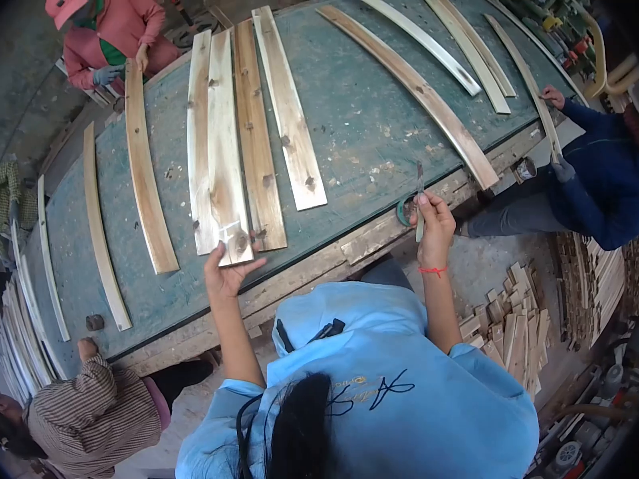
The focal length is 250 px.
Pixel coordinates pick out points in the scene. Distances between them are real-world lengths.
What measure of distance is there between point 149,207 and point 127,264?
23.3cm

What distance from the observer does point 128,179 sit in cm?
62.5

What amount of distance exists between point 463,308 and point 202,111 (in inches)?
66.50

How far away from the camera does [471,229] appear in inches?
51.92

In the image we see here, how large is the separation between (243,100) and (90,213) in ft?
2.168

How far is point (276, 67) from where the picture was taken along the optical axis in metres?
0.575

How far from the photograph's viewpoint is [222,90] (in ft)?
1.721

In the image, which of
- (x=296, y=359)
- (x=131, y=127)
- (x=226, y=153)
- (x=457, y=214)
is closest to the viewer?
(x=296, y=359)

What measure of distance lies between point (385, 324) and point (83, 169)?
1140 millimetres

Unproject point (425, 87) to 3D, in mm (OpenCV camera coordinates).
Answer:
(297, -412, 535)

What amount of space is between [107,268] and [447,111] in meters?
1.105

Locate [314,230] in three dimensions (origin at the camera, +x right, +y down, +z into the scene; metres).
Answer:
(-0.012, -0.020, 0.547)

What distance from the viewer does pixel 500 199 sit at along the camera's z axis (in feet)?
4.537

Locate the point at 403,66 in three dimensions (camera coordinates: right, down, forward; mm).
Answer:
(246, -487, 542)

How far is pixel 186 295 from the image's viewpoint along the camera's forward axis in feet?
1.861

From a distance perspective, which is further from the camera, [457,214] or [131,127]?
[457,214]

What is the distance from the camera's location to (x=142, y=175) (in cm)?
53.9

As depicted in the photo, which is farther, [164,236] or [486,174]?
[164,236]

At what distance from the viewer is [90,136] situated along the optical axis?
58.5 centimetres

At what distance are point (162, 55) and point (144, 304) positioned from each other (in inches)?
41.16

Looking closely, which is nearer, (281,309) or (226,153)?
(226,153)

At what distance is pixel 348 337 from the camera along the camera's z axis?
0.352m

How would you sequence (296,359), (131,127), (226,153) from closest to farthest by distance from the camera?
(296,359) → (226,153) → (131,127)
